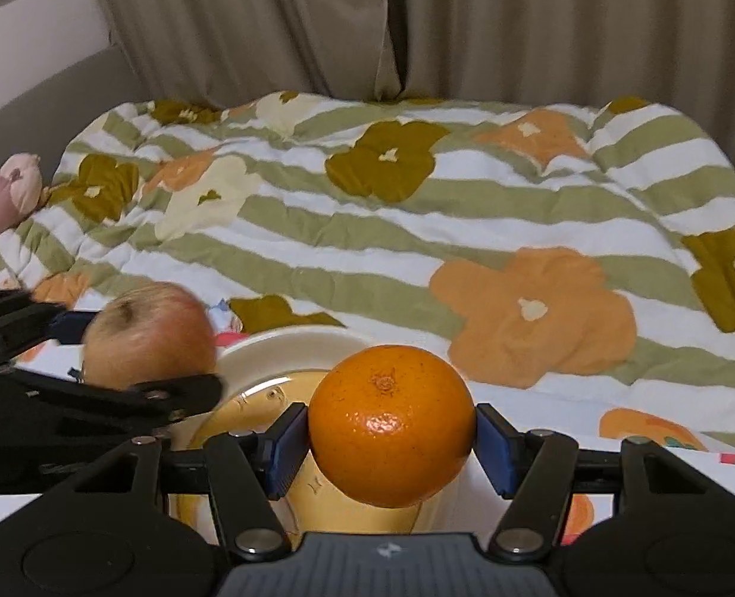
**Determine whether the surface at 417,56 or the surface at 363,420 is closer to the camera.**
The surface at 363,420

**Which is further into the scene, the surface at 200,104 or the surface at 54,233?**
The surface at 200,104

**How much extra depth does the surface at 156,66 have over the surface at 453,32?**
0.378 m

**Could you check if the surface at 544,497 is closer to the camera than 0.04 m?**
Nope

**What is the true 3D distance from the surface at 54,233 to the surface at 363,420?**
1.102 m

